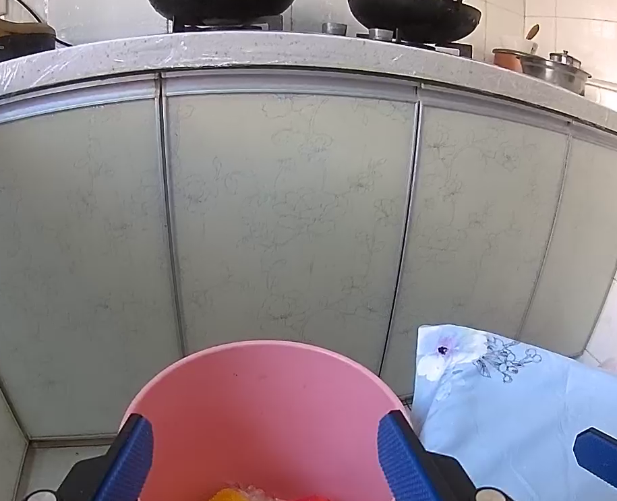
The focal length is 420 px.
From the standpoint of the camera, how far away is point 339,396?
363 millimetres

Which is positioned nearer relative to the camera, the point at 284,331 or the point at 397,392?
the point at 284,331

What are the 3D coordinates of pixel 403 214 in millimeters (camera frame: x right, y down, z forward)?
(163, -65, 702)

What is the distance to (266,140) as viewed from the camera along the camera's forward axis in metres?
0.590

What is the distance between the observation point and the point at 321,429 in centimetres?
38.0

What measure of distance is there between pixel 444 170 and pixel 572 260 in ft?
1.609

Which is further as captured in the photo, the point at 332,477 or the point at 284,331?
the point at 284,331

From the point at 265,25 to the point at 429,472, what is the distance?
83.1 cm

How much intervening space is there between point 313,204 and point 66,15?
858 millimetres

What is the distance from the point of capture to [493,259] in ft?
2.647

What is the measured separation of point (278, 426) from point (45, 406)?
1.820 ft

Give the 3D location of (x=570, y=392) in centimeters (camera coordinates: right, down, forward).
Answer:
(26.6, 12.8, 33.9)

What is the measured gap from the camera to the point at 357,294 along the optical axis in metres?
0.744

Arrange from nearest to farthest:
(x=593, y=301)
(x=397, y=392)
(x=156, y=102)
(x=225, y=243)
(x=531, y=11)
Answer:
(x=156, y=102) < (x=225, y=243) < (x=397, y=392) < (x=593, y=301) < (x=531, y=11)

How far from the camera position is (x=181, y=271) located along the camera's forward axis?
63.2cm

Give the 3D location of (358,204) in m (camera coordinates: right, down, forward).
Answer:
(0.081, -0.075, 0.673)

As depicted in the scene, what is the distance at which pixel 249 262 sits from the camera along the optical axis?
659mm

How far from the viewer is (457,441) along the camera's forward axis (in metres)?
0.284

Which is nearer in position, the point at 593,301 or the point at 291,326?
the point at 291,326

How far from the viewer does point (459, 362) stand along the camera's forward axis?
36.8cm

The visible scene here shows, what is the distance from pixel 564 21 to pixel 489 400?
1.310m

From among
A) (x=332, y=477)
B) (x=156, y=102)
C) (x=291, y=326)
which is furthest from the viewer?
(x=291, y=326)

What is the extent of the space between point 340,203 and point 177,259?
0.884 ft
